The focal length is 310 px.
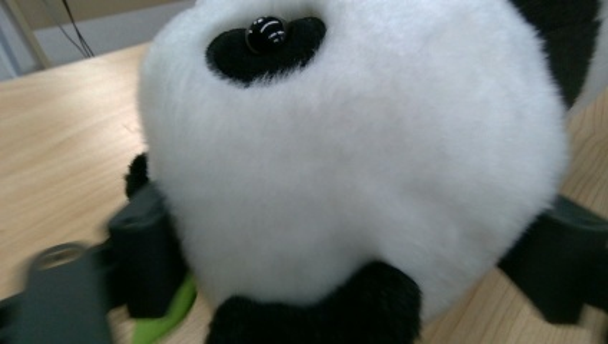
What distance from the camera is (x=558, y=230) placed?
63 millimetres

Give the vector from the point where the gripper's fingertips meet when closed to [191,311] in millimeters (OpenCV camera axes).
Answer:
(-64, 65, 38)

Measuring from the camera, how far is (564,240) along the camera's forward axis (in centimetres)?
6.2

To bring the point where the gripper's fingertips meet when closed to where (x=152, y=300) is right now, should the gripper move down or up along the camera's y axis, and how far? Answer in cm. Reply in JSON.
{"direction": "down", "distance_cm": 2.7}

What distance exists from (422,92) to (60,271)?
0.083 m

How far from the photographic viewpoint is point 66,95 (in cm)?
27.4

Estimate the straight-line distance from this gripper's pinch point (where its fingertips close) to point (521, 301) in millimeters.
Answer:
130

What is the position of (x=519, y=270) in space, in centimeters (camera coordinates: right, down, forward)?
(4.8, 2.2, 6.9)

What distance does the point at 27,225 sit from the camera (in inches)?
7.03

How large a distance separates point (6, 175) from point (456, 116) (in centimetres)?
26.8

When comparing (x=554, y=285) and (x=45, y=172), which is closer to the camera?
(x=554, y=285)

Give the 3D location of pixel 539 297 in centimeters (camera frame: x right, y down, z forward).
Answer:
(5.0, 2.7, 6.5)

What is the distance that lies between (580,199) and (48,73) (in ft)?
1.502

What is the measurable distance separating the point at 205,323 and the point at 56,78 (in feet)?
0.951

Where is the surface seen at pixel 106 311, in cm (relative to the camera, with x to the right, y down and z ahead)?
(-3.4, 2.4, 5.3)

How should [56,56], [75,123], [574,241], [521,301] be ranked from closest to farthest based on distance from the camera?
[574,241] → [521,301] → [75,123] → [56,56]

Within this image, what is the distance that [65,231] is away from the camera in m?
0.177

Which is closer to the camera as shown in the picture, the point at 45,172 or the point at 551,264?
the point at 551,264

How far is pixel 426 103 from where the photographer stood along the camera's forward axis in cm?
6.7

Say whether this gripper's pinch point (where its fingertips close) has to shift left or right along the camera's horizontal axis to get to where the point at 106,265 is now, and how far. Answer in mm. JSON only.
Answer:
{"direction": "left", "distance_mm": 52}

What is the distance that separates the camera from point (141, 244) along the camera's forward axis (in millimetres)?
67

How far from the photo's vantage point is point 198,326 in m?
0.144

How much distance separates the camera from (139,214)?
70 mm

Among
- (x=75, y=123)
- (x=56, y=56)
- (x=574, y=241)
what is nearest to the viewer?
(x=574, y=241)

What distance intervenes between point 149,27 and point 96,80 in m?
1.358

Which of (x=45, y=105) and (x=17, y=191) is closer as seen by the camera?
(x=17, y=191)

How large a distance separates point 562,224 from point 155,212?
0.086 metres
